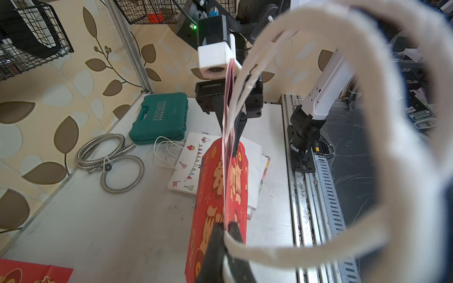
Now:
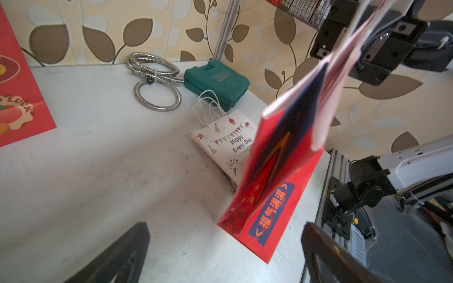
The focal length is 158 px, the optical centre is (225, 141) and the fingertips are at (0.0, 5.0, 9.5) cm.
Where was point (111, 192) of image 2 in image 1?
[143, 277]
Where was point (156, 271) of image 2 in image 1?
out of view
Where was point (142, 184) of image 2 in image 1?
[158, 255]
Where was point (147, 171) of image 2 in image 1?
[155, 243]
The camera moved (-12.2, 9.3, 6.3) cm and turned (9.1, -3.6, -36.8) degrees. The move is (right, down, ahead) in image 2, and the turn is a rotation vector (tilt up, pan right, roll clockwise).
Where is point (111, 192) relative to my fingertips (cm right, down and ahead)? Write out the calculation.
In image 1: (143, 277)
Lens distortion: small, but non-square pixels can throw off triangulation
Estimated depth ≈ 26.4 cm
Right of the camera ≈ -19.1 cm
Down from the camera ≈ 8.0 cm
From the fingertips = (right, down, depth) − fingertips = (-19.1, 8.0, 26.4) − (0.0, 5.0, 9.5) = (-19.1, 3.0, 16.9) cm
Between the fingers? no
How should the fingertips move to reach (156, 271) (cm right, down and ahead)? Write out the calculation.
In image 1: out of view, so can't triangulate
Estimated depth ≈ 22.2 cm
Right of the camera ≈ -9.8 cm
Down from the camera ≈ 17.1 cm
From the fingertips = (right, down, depth) − fingertips = (-9.8, 17.1, 22.2) − (0.0, 5.0, 9.5) = (-9.8, 12.1, 12.7) cm
Between the fingers? no
